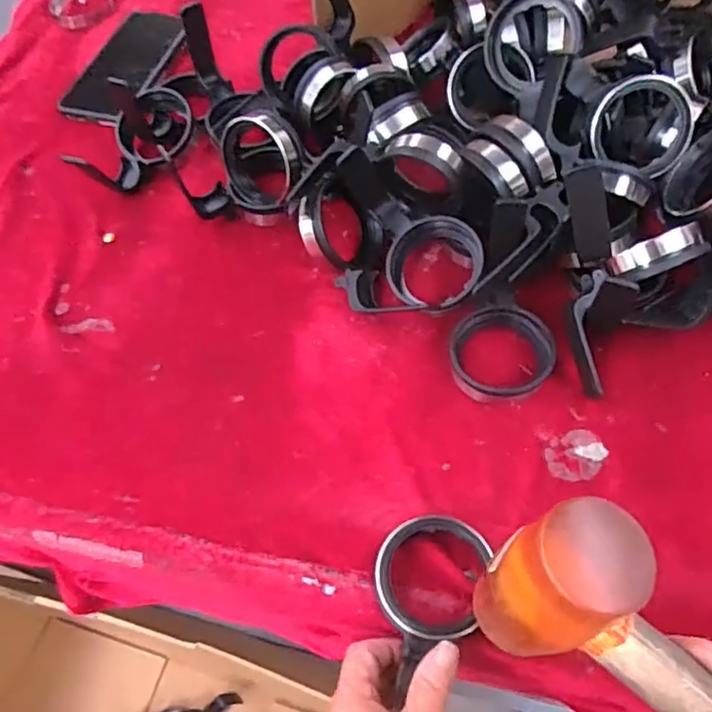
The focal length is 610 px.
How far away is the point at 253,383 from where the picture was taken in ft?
1.463

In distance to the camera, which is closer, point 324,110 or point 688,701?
point 688,701

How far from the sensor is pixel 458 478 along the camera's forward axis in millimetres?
395

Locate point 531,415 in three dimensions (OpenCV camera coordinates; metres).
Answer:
(0.121, 0.041, 0.419)

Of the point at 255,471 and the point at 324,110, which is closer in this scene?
the point at 255,471

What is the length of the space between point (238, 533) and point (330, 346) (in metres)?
0.150

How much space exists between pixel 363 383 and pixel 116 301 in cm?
21.5

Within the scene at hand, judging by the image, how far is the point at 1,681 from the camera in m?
0.924

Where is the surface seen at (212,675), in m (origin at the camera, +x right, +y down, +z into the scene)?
(-0.232, 0.516, 0.961)

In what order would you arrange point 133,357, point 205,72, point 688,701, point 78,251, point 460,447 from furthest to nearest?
point 205,72, point 78,251, point 133,357, point 460,447, point 688,701

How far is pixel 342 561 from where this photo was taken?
372mm

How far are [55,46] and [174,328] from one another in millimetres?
418

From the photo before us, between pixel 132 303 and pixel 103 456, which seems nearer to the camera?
pixel 103 456

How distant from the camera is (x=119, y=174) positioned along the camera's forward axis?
0.534 meters

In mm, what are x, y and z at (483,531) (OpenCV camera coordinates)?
(80, 110, 376)

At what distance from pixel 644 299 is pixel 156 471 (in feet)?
1.187

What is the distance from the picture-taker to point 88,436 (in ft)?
1.367

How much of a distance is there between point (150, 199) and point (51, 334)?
153mm

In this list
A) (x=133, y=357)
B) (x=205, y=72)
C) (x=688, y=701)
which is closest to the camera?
(x=688, y=701)

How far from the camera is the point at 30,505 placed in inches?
15.58

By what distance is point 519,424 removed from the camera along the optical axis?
1.364 feet

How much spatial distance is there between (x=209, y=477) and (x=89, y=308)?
0.186 meters

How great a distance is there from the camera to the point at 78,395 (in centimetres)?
43.2
